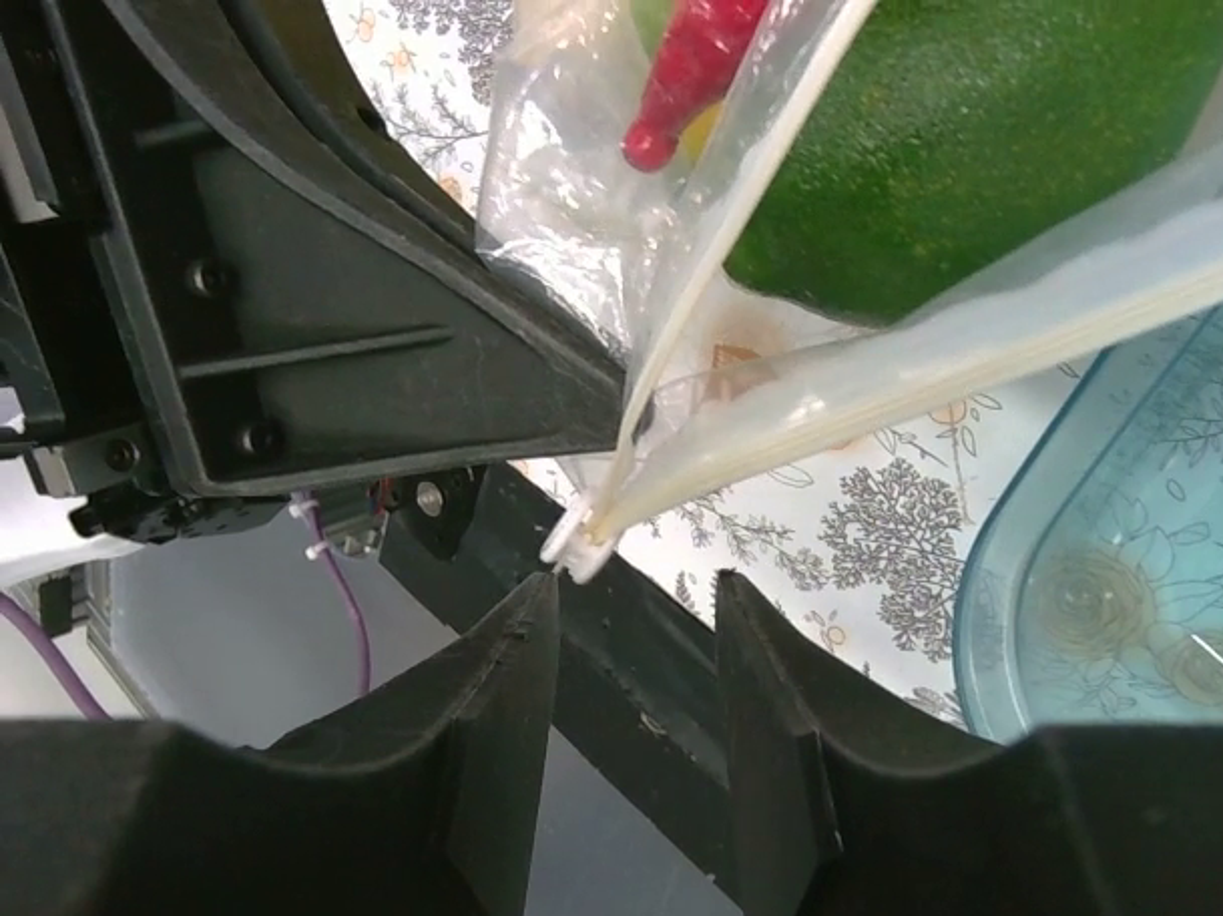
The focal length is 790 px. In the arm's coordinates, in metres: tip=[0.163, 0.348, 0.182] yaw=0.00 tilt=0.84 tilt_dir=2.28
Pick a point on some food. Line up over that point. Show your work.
Food: pixel (974, 121)
Where the gripper would land: (917, 441)
Error right in the image: about 0.048 m
Error up in the image: about 0.080 m
Image right, in the arm's axes = (cos(yaw), sin(yaw)) = (cos(0.00), sin(0.00)) = (1.000, 0.000)
Image up, in the arm's axes = (-sin(yaw), cos(yaw)) = (0.000, 1.000)
Move = error right * image right + error up * image up = 0.048 * (1.000, 0.000) + 0.080 * (0.000, 1.000) = (0.048, 0.080) m
Goal = tip + move = (0.163, 0.348) + (0.048, 0.080) = (0.211, 0.428) m
Distance to move = sqrt(0.048^2 + 0.080^2) = 0.093 m
Lined up before moving (within 0.02 m)? 0.093 >= 0.02, so no
